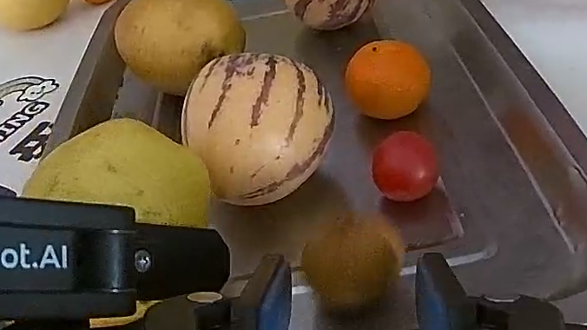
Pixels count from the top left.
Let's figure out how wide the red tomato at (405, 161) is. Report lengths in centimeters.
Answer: 2.2 centimeters
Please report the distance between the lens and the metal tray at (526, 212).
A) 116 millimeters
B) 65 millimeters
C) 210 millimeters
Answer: C)
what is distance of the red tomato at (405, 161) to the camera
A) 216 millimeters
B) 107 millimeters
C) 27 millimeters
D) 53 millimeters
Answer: A)
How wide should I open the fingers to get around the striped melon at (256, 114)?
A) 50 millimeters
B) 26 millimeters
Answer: A)
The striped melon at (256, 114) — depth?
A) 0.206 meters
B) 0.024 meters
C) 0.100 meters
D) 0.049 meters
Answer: A)
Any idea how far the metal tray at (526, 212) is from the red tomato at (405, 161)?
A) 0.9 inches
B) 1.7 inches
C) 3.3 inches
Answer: B)
